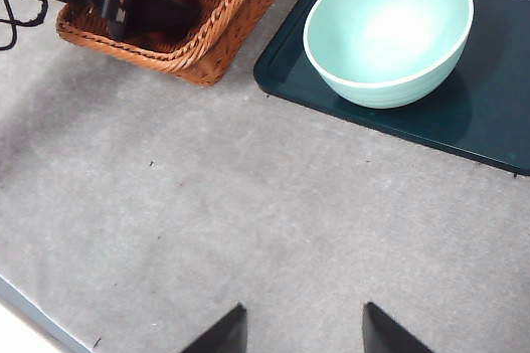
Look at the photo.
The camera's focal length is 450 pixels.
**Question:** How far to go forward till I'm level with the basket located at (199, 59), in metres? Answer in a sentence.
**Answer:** Depth-wise, along the approach, the basket located at (199, 59) lies in front of the fingers by 0.289 m.

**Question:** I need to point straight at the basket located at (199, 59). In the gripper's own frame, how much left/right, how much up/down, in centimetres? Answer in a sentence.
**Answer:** Aligning the claw with the basket located at (199, 59) in the gripper frame takes 8.5 cm left and 5.2 cm up.

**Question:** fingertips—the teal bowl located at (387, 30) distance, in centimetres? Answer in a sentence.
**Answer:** Distance from the claw tips to the teal bowl located at (387, 30) is estimated at 32.4 cm.

